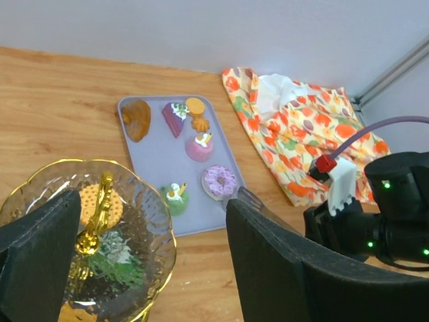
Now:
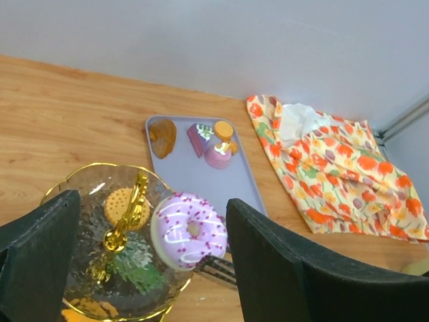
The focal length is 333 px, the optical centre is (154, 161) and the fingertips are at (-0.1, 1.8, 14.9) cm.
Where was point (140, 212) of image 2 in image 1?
[107, 215]
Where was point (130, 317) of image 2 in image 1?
out of view
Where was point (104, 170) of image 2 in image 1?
[70, 167]
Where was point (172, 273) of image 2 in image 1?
[151, 271]
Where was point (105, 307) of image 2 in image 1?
[80, 316]
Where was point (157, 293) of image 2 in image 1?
[135, 295]
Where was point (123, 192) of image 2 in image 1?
[92, 189]
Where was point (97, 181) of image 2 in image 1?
[63, 179]
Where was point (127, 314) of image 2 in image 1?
out of view
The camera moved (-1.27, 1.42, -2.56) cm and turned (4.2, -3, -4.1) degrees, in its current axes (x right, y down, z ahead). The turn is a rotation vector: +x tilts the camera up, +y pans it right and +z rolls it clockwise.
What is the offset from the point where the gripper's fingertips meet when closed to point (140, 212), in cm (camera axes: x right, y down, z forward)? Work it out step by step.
In image 1: (107, 215)
Lens distortion: small
Without the rotation = (107, 215) rotated by (-4.2, 3, 4.1) degrees = (119, 237)
Parallax in y = 237 - 212 = 25 px
Pixels from centre = 237 - 161 = 76 px
Depth = (focal length * move down - pixels from centre * move ahead) / parallax = (333 * 1.42 - 76 * (-2.56)) / 25 = (472.86 - (-194.56)) / 25 = 667.42 / 25 = 26.7 cm
Right of the camera = (x - centre x) * depth / focal length = (140 - 154) * 26.7 / 333 = -1.1 cm
Down from the camera = (y - centre y) * depth / focal length = (212 - 161) * 26.7 / 333 = 4.1 cm
From the fingertips = (right, down, depth) - fingertips = (-1.1, 4.1, 26.7) - (-0.1, 1.8, 14.9) = (-1.0, 2.3, 11.8) cm
Is that point where the fingertips would close? no
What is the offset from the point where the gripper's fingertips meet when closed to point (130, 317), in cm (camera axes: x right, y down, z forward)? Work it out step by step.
In image 1: out of view, so can't triangulate
Depth by eye: about 27.9 cm
Right of the camera = (x - centre x) * depth / focal length = (130 - 154) * 27.9 / 333 = -2.0 cm
Down from the camera = (y - centre y) * depth / focal length = (317 - 161) * 27.9 / 333 = 13.1 cm
From the fingertips = (right, down, depth) - fingertips = (-2.0, 13.1, 27.9) - (-0.1, 1.8, 14.9) = (-1.9, 11.3, 13.0) cm
Is that point where the fingertips would close? no
